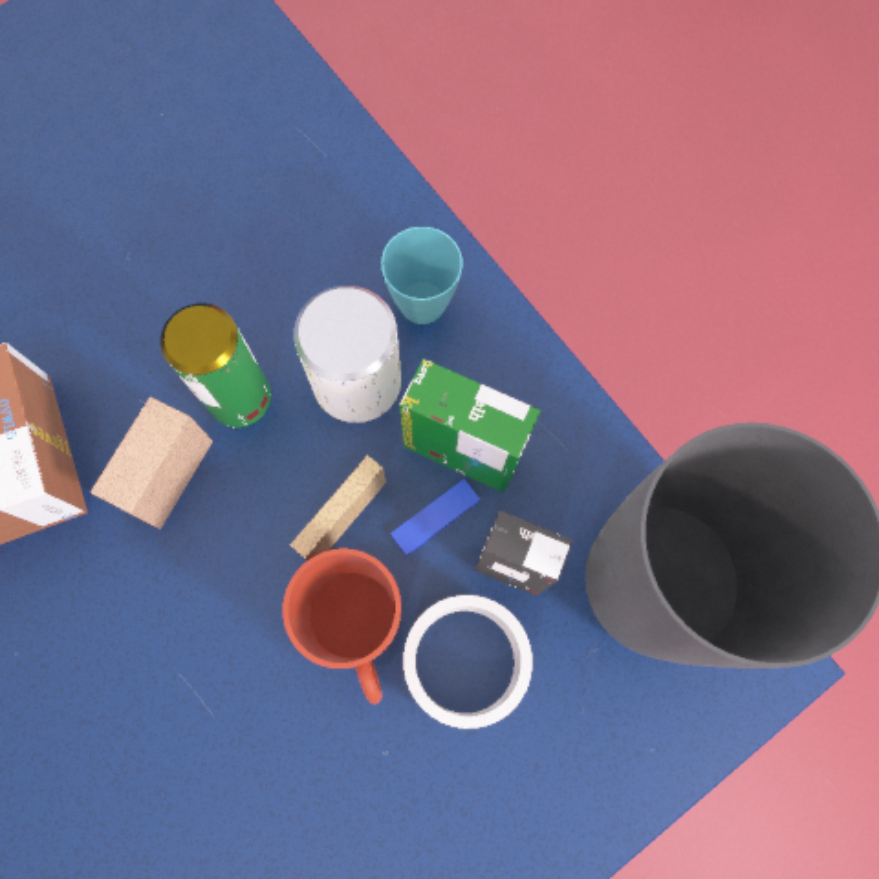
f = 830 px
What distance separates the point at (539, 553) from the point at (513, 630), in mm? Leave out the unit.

81

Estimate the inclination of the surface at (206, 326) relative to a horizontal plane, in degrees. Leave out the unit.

0

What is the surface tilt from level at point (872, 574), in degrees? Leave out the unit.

89

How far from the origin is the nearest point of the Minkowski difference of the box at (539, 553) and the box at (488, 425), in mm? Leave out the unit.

38

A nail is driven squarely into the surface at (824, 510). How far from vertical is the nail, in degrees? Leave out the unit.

90

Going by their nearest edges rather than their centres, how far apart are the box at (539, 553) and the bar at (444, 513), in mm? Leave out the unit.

27

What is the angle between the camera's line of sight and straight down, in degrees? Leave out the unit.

16

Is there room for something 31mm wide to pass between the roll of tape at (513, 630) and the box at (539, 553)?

no

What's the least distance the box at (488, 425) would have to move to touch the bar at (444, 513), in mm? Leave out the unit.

4

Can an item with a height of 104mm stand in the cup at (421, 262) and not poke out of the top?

no

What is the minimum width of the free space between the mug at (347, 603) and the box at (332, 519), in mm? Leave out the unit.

10

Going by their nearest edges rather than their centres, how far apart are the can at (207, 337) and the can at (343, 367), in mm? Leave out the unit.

35

